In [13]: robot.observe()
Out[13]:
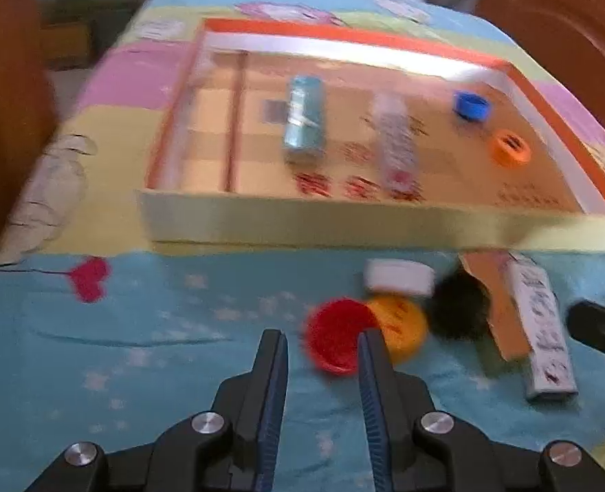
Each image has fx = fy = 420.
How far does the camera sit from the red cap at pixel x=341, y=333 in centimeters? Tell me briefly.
17.0 cm or so.
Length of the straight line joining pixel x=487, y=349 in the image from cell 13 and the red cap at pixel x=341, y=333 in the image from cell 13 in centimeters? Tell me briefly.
approx 6.8 cm
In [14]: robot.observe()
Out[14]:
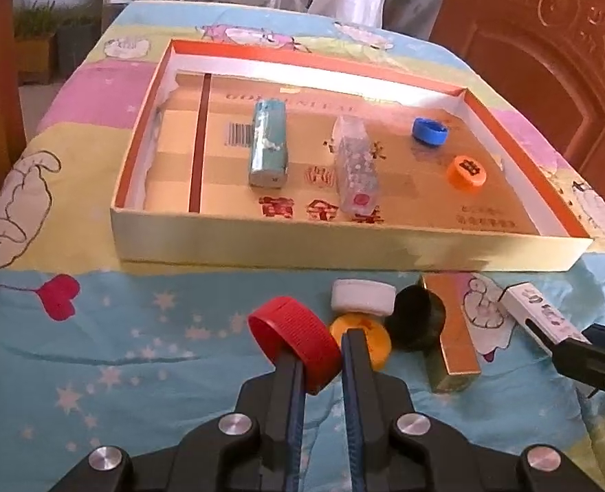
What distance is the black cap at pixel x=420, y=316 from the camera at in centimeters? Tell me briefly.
That's 19.3 cm.
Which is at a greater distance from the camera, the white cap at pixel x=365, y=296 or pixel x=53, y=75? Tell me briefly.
That would be pixel x=53, y=75.
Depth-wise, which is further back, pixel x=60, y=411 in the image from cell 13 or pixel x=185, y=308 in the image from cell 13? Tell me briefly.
That's pixel x=185, y=308 in the image from cell 13.
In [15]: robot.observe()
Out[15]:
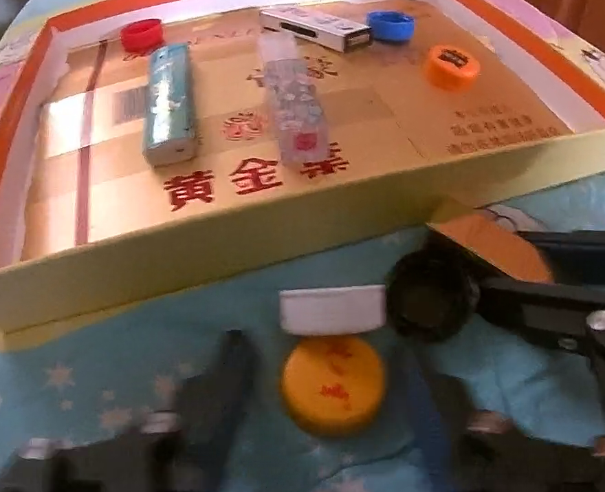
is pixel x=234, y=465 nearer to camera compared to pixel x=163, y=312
Yes
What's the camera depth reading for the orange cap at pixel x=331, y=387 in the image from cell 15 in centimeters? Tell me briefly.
11.0 cm.
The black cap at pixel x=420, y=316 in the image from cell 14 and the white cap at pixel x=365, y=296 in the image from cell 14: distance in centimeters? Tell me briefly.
Roughly 3.1 cm in a straight line.
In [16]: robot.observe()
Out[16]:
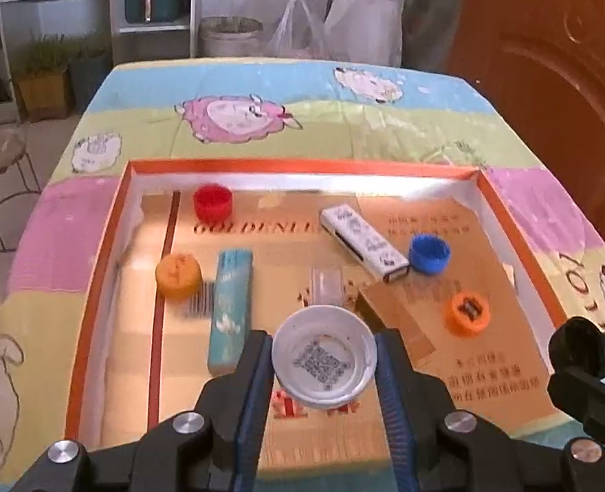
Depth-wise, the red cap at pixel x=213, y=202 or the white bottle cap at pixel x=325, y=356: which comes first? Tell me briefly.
The nearer one is the white bottle cap.
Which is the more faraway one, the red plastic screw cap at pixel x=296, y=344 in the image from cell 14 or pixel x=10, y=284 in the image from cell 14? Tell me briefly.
Pixel x=10, y=284 in the image from cell 14, I'd say.
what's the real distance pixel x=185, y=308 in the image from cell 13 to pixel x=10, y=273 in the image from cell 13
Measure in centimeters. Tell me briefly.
About 9.3 cm, straight-line.
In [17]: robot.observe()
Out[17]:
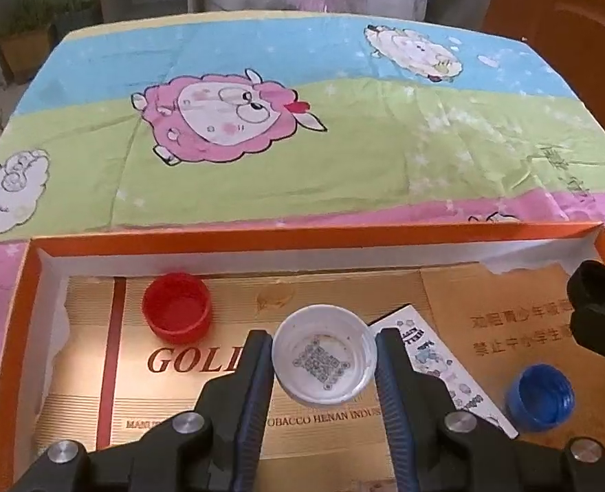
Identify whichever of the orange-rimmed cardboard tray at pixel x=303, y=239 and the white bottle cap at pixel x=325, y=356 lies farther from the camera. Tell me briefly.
My answer is the orange-rimmed cardboard tray.
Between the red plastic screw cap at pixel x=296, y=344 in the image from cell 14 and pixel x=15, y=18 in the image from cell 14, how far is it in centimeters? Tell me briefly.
About 205.3 cm.
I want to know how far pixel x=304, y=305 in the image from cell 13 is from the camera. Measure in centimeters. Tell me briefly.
18.7 cm.
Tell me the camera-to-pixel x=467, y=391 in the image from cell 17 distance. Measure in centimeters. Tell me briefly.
Depth: 15.6 cm.
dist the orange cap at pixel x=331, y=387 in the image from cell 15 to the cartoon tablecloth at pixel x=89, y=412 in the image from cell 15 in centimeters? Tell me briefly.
Estimated: 7.5 cm.
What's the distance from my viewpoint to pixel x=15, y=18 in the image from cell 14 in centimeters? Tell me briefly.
The camera is 134.7 cm from pixel x=15, y=18 in the image from cell 14.
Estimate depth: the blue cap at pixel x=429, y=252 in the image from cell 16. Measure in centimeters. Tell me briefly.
Close to 29.8 cm.
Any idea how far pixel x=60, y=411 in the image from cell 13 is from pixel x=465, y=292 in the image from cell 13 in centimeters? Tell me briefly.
Roughly 17.9 cm.
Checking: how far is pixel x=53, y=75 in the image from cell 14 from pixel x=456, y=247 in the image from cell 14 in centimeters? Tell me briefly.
Around 190.5 cm, point to point.
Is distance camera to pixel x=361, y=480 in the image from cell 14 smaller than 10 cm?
Yes
